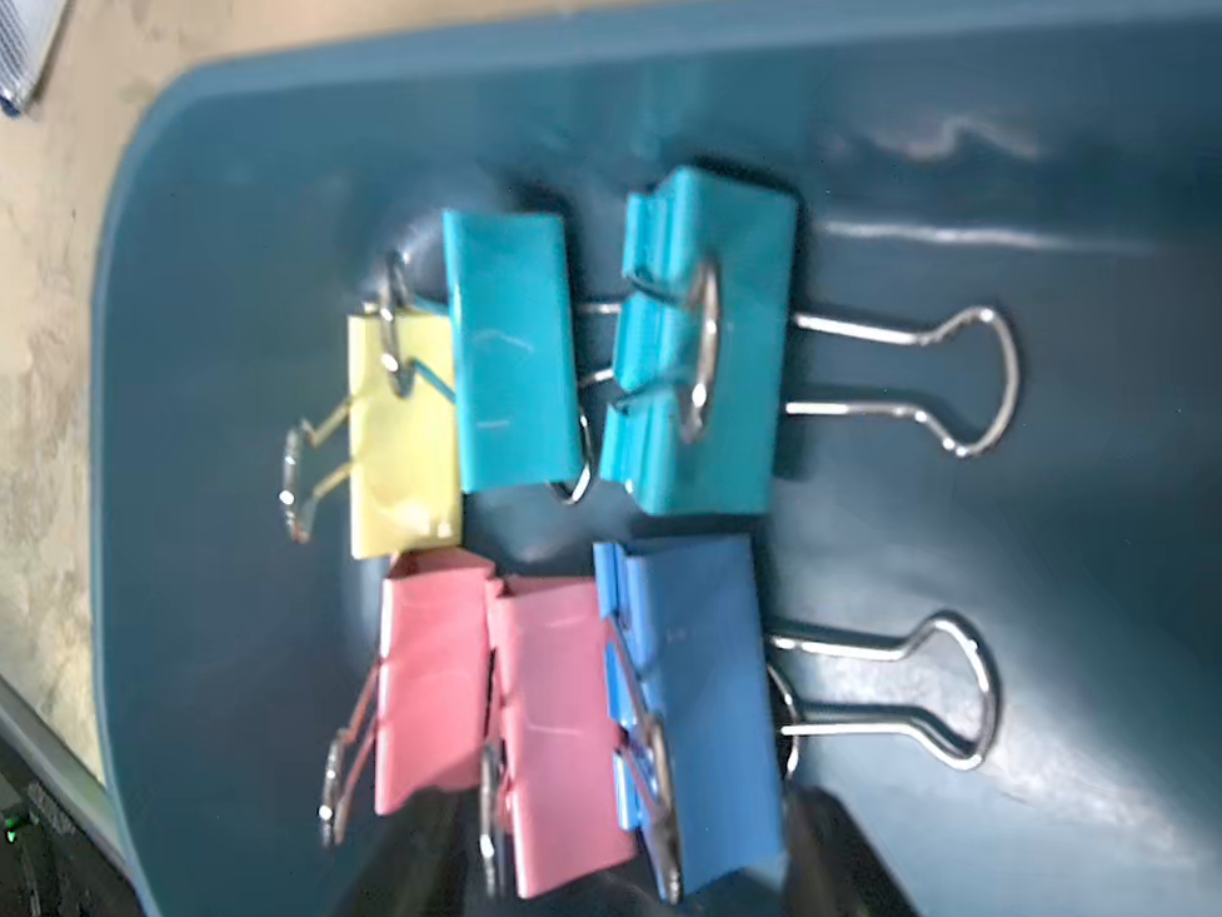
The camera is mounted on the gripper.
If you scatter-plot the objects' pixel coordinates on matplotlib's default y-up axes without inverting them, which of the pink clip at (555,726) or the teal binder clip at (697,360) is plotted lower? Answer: the teal binder clip
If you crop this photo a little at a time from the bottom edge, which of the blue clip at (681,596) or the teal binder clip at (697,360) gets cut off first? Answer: the blue clip
